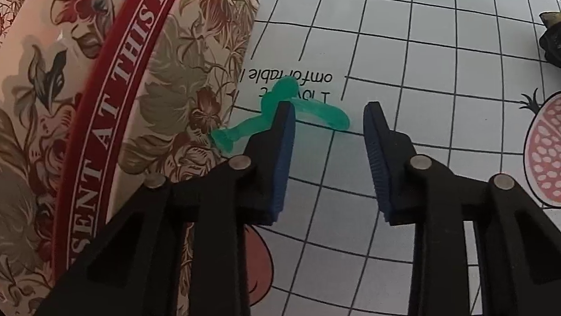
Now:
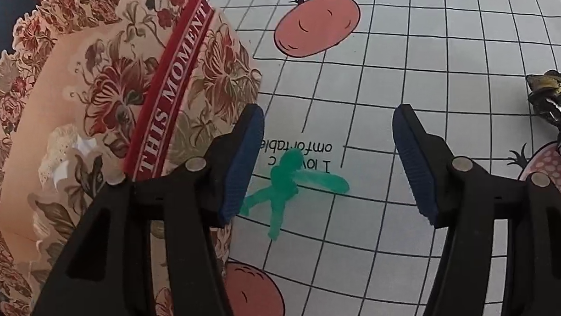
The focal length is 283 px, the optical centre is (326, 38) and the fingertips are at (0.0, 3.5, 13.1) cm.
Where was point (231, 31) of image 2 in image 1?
out of view
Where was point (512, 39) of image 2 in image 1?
out of view
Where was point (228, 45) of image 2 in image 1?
out of view
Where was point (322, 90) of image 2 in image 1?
[322, 18]
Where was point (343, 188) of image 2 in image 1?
[344, 124]
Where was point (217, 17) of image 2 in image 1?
out of view
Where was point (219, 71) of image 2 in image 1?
out of view
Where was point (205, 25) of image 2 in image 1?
out of view
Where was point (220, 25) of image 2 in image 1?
out of view
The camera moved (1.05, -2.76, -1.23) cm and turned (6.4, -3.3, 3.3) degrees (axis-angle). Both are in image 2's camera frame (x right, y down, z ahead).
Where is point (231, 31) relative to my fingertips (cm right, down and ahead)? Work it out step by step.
Match in image 1: out of view, so can't triangulate
Estimated depth ≈ 16.3 cm
Right of the camera ≈ -5.7 cm
Down from the camera ≈ -0.4 cm
Offset = (right, down, depth) - fingertips = (-5.7, -0.4, 16.3) - (0.0, 3.5, 13.1) = (-5.7, -3.9, 3.2) cm
Would the fingertips close on that exact spot? no
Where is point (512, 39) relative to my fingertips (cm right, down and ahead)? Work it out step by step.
Match in image 1: out of view, so can't triangulate
Estimated depth ≈ 17.6 cm
Right of the camera ≈ 13.7 cm
Down from the camera ≈ 0.1 cm
Offset = (right, down, depth) - fingertips = (13.7, 0.1, 17.6) - (0.0, 3.5, 13.1) = (13.7, -3.4, 4.5) cm
Would the fingertips close on that exact spot? no
